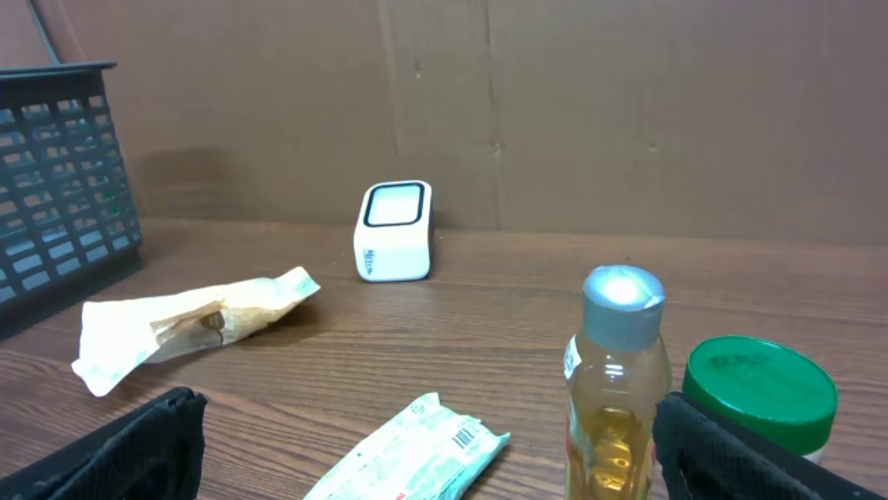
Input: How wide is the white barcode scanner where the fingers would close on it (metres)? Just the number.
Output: 0.093
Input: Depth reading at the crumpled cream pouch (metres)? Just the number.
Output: 0.419
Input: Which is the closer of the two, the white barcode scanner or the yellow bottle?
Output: yellow bottle
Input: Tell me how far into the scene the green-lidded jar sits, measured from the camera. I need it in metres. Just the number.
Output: 0.220
